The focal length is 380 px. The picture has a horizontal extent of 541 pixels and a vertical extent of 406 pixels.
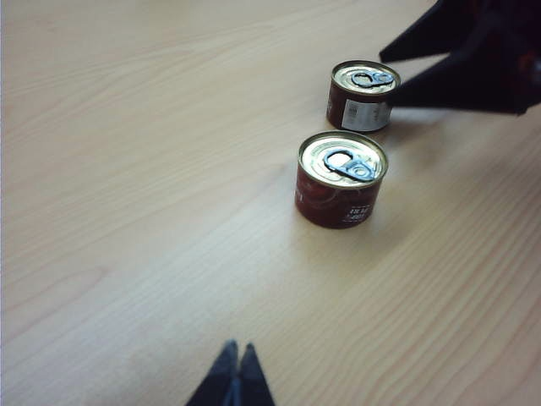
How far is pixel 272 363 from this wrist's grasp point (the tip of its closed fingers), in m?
0.10

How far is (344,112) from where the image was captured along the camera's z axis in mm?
312

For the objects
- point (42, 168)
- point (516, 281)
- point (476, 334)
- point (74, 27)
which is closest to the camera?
point (476, 334)

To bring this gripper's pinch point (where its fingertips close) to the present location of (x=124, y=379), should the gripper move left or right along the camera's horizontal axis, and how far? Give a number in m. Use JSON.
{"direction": "left", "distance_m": 0.061}

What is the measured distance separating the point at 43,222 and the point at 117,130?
0.10m

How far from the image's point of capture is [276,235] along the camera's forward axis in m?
0.24

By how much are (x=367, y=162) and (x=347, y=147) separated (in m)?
0.02

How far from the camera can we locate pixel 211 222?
0.25 m

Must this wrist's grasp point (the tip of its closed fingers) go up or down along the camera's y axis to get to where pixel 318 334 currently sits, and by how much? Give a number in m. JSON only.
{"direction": "down", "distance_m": 0.029}

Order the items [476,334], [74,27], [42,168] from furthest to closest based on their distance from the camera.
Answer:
[74,27] > [42,168] > [476,334]

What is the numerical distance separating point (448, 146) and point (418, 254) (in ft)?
0.40

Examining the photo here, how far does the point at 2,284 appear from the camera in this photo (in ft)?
0.69

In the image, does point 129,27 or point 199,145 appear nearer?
point 199,145

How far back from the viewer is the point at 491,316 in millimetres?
206

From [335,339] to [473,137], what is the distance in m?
0.23

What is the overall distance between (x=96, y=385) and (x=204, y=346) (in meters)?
0.05

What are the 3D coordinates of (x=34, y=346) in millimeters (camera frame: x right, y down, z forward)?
(-118, 69, 186)

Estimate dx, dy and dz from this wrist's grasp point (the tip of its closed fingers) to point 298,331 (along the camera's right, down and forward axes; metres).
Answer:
(0.020, 0.027, 0.101)

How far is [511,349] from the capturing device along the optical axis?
0.19 metres

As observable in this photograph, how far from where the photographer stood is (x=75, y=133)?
31.0 cm

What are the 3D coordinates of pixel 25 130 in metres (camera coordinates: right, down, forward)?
(-0.202, -0.059, 0.309)

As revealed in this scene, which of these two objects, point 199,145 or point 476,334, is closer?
point 476,334

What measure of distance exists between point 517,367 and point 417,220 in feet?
0.33

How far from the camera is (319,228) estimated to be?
0.25 meters

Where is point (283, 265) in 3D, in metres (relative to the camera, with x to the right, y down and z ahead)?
(0.003, 0.036, 0.225)

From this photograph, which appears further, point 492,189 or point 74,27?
point 74,27

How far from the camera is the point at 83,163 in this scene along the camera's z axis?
28.4 centimetres
